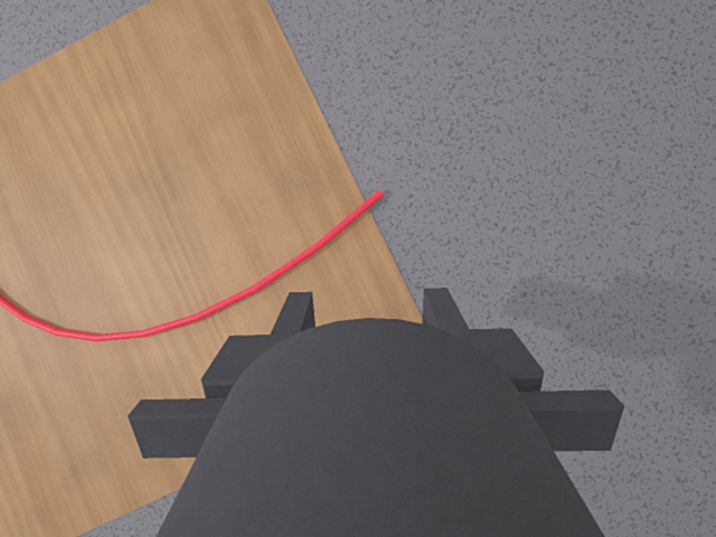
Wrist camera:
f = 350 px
the surface at x=27, y=77 depth estimate (inches) = 9.0
the surface at x=27, y=77–the surface at x=64, y=238 distance (inches) = 4.4
camera range to the surface at x=60, y=92 (inches) = 8.9
the surface at x=304, y=29 depth (from camera) (inches) = 8.5
estimated depth of the surface at x=64, y=238 (inches) = 8.7
camera depth of the surface at x=311, y=273 (inches) = 8.2
camera-to-surface at x=323, y=90 distance (inches) = 8.4
